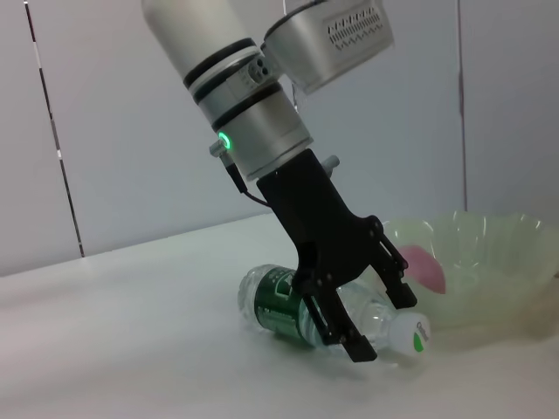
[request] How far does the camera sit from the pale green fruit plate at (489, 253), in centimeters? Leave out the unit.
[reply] 57.1
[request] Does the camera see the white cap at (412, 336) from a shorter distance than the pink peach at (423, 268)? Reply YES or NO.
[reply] YES
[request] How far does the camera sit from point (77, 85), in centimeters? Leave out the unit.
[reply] 79.4
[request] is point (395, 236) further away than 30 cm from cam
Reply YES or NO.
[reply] YES
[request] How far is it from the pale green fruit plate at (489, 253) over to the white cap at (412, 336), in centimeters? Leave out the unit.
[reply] 22.3
